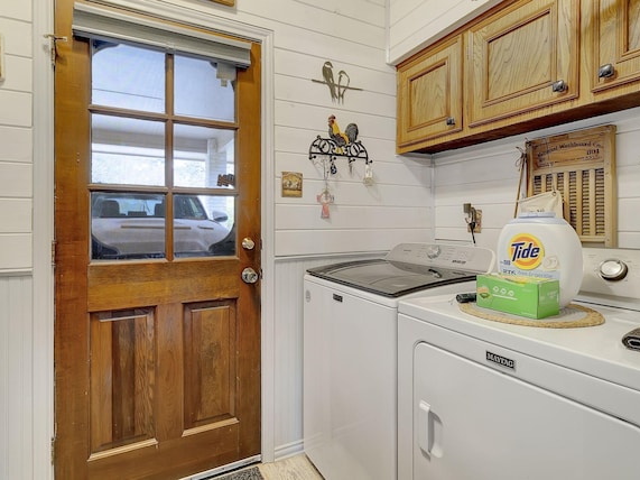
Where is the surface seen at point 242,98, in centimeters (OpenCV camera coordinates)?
(-39, -71, 171)

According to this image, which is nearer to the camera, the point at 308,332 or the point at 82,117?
the point at 82,117

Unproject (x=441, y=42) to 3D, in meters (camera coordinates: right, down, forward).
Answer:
(0.62, -1.02, 1.81)

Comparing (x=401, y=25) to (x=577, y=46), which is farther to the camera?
(x=401, y=25)

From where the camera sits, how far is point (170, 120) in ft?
5.10

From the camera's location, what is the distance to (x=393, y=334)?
4.00ft

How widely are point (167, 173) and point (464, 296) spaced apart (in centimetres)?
134

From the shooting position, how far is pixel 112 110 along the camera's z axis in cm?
145

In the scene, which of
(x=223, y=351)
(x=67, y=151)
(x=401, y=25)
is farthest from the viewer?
(x=401, y=25)

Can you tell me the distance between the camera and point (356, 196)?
2.01 meters

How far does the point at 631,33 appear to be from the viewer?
3.78 feet

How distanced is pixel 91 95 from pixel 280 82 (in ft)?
2.85

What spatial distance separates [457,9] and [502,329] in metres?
1.51

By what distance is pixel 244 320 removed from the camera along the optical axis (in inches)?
68.0

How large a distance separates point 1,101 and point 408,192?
2008 mm

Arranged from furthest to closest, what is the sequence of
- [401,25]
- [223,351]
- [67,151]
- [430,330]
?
1. [401,25]
2. [223,351]
3. [67,151]
4. [430,330]

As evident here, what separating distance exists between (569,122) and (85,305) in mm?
2227

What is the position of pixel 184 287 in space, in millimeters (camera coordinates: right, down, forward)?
(-634, 222, 1581)

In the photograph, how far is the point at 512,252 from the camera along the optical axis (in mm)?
1153

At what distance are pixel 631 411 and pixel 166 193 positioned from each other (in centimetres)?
165

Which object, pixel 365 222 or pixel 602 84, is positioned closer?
pixel 602 84

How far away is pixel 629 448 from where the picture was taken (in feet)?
2.26

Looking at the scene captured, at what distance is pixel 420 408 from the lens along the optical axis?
1.11 meters
